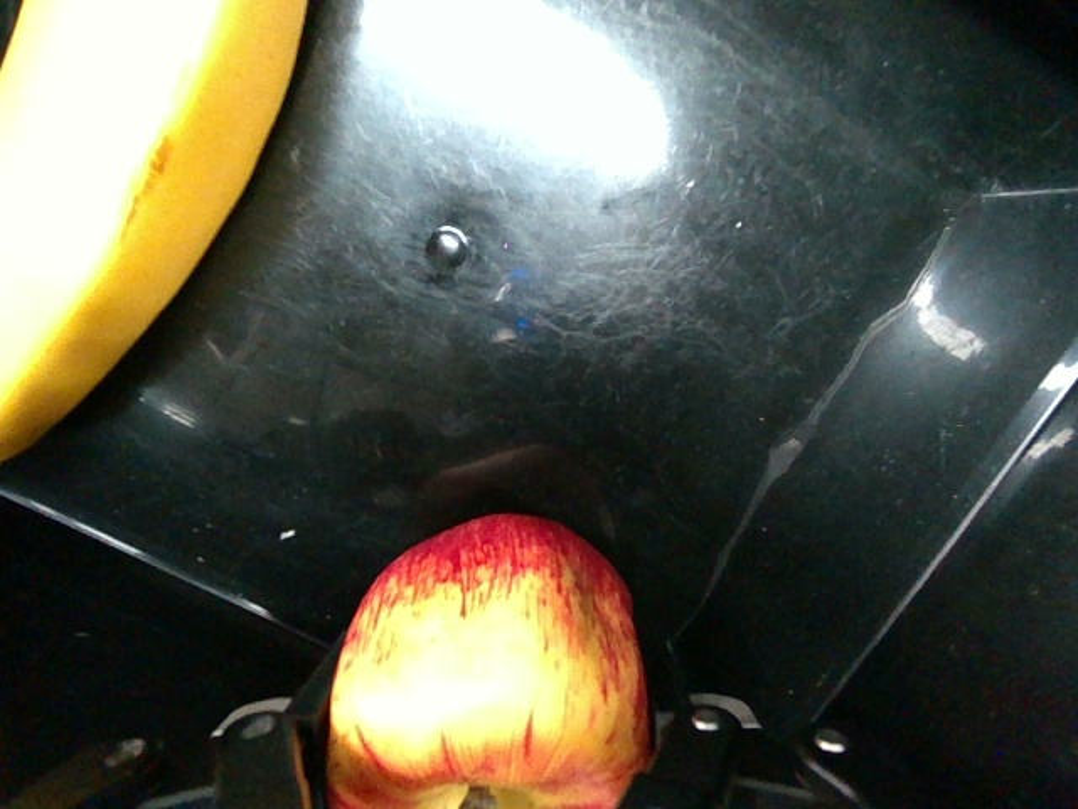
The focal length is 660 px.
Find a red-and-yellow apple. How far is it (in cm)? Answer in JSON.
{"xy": [489, 651], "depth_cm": 10.7}
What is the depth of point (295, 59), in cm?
12.8
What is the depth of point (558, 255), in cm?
15.1
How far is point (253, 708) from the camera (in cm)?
12.5
